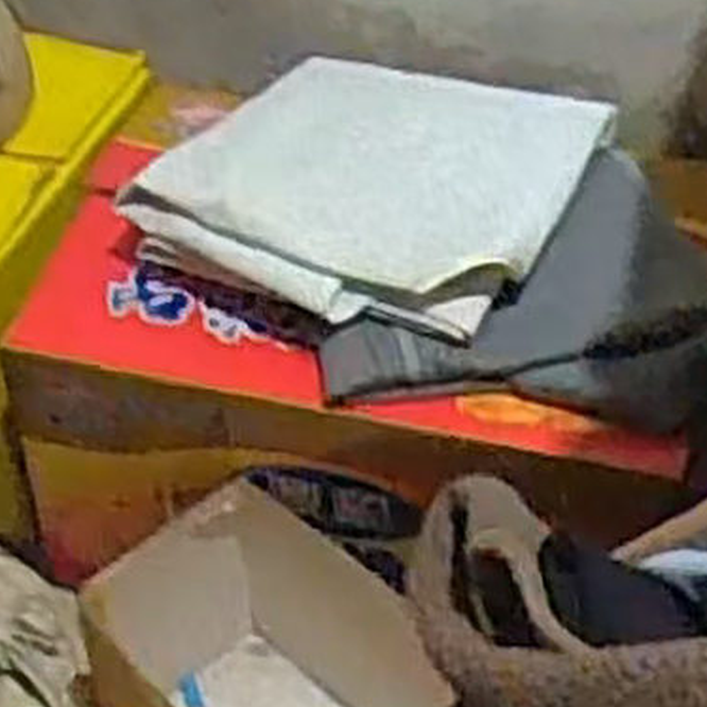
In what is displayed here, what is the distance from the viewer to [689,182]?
95.2 centimetres

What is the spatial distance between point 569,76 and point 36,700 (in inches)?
21.60

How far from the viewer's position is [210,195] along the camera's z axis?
2.763ft

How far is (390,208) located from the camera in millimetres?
845

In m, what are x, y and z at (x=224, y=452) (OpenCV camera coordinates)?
(-0.074, 0.057, 0.862)

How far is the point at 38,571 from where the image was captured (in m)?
1.008

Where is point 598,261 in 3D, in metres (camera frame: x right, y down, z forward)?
(0.148, -0.055, 0.934)

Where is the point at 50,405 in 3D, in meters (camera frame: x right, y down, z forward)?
(-0.183, 0.031, 0.899)

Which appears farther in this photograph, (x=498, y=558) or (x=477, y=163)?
(x=477, y=163)

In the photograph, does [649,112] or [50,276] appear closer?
[50,276]

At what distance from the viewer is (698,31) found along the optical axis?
1.020 meters

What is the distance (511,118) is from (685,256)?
135 mm

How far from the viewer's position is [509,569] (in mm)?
525

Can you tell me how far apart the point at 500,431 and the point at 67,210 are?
1.057ft

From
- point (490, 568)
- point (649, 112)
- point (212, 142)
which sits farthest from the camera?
point (649, 112)

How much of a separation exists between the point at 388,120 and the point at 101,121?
0.196 meters

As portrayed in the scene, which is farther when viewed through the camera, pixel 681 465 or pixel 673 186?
pixel 673 186

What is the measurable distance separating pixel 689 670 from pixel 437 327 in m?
0.385

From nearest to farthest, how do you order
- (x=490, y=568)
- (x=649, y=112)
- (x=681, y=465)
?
(x=490, y=568) < (x=681, y=465) < (x=649, y=112)

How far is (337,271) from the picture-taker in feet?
2.687

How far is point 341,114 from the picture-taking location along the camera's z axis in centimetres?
92.2

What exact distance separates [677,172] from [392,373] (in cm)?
25.8

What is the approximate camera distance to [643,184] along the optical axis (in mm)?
940
